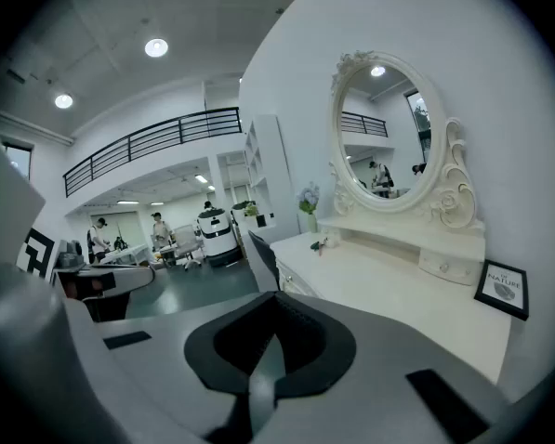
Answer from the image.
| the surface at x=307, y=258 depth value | 23 in |
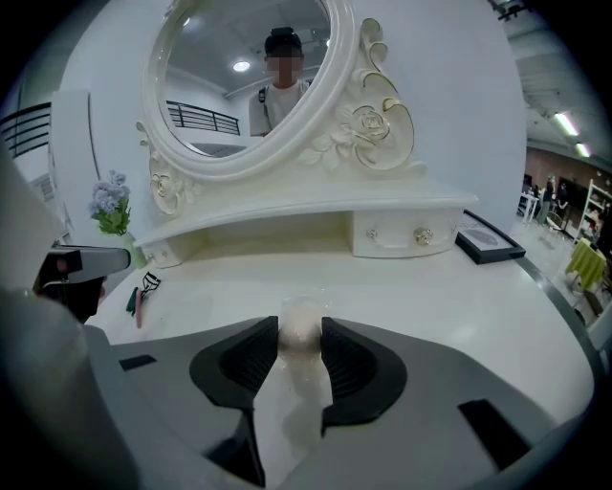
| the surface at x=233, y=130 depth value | 148 in |
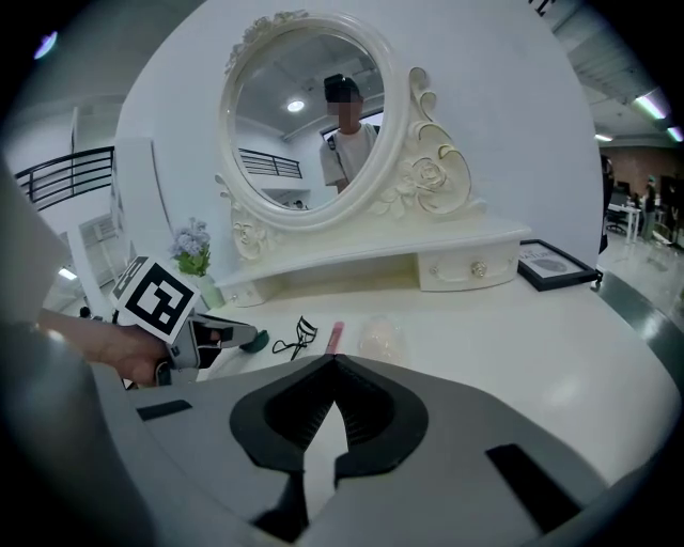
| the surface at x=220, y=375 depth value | 8 in |
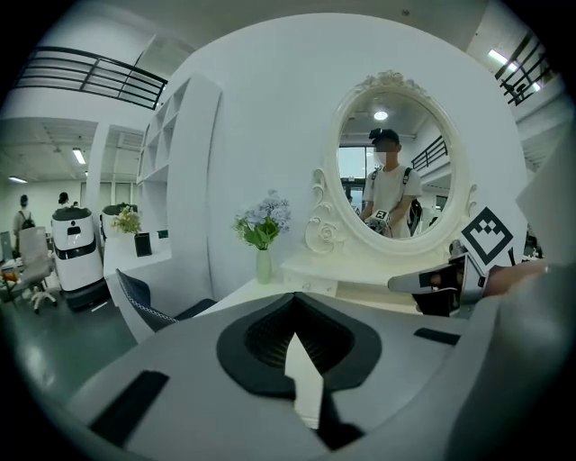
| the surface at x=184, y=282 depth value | 26 in |
